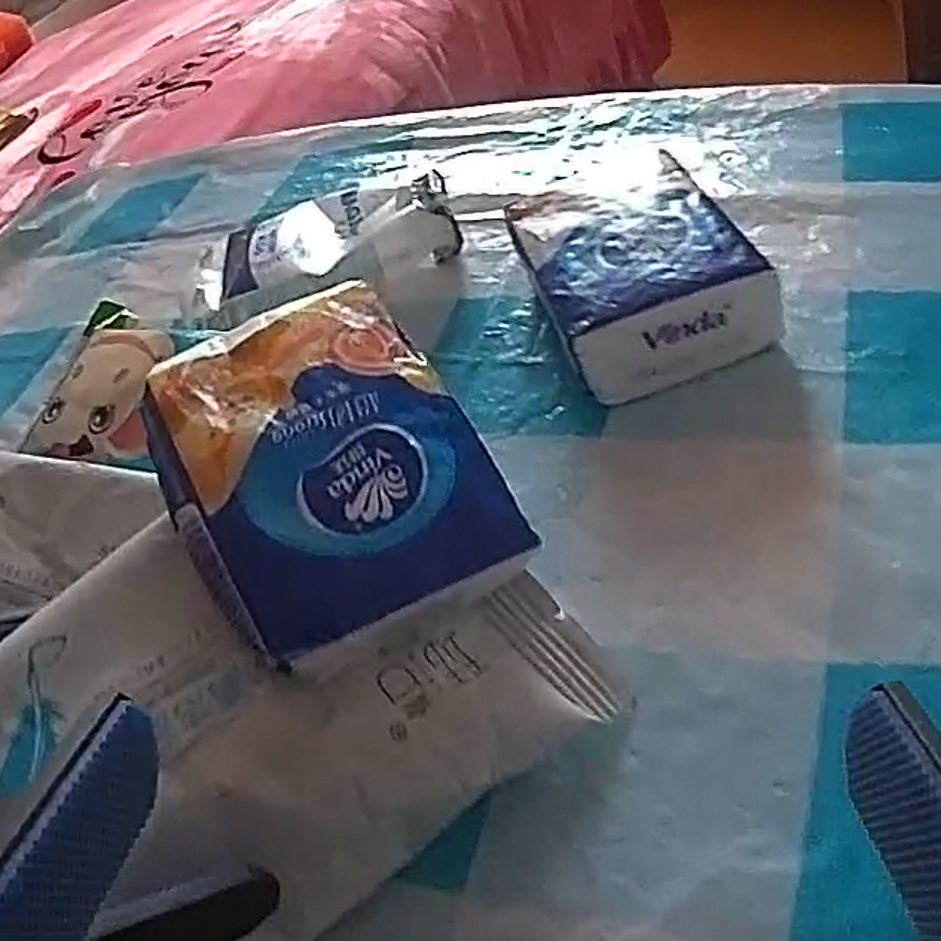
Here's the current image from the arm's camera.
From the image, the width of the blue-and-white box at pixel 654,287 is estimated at 5.3 cm.
